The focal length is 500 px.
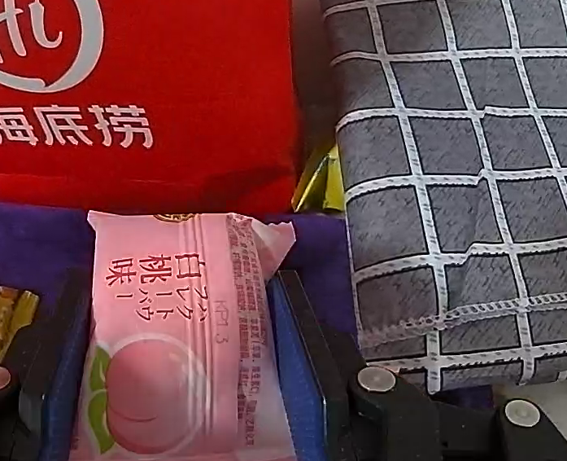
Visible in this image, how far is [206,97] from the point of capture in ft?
0.674

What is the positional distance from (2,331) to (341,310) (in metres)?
0.175

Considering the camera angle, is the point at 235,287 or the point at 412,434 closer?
the point at 412,434

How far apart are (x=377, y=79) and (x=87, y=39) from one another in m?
0.148

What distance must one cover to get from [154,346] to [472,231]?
0.551ft

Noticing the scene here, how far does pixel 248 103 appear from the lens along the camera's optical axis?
21.0 cm

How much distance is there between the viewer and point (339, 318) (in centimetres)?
24.1

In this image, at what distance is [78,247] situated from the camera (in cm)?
26.5

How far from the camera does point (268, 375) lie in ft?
0.340

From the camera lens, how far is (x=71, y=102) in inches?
8.14

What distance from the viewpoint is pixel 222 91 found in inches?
8.01

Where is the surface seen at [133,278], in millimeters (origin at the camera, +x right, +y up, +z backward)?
(-32, -11, -104)

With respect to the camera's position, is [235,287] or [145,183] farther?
[145,183]

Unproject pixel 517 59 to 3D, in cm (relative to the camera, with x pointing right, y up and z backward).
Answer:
(14.2, 9.2, -26.1)

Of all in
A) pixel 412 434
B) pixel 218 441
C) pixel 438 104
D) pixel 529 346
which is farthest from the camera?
pixel 438 104

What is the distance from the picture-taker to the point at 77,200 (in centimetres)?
26.6

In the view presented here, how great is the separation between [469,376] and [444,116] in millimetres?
130

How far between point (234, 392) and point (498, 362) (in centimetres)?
13.7

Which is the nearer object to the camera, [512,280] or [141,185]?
[512,280]

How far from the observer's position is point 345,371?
8.8cm

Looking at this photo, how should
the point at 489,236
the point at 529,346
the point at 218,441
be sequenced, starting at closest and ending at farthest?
the point at 218,441
the point at 529,346
the point at 489,236

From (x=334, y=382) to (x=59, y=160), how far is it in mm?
212

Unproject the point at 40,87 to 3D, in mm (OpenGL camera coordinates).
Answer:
(-109, 63, -200)
